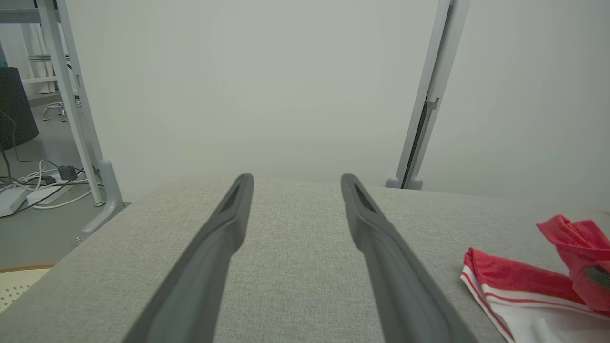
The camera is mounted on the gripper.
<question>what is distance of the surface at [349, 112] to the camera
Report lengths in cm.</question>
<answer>70.7 cm</answer>
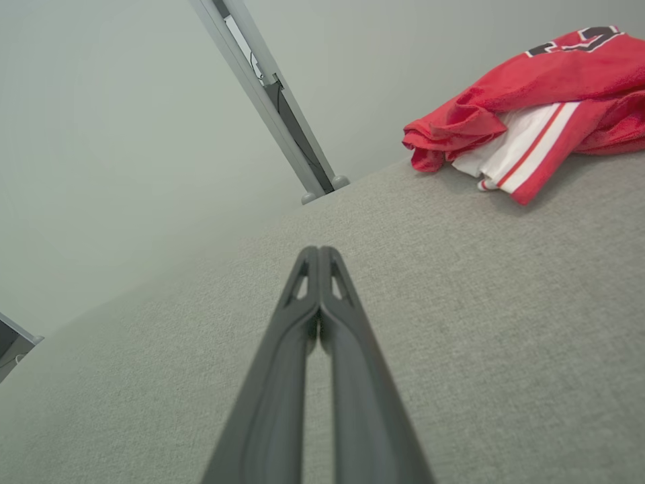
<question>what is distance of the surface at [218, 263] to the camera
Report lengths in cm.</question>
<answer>43.9 cm</answer>
